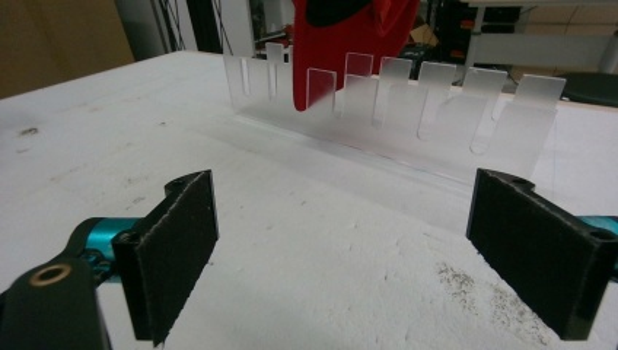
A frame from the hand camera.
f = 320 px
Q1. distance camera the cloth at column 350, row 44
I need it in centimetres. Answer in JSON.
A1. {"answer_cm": 28.6}

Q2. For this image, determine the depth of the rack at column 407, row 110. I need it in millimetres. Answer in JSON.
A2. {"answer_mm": 234}

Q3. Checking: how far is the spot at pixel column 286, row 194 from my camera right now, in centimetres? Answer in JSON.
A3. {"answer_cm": 23.8}

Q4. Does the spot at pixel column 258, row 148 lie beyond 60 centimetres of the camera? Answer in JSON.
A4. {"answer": false}

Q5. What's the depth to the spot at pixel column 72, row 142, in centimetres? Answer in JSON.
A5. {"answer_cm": 33.7}

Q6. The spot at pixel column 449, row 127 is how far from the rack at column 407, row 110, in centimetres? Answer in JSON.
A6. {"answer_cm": 3.2}

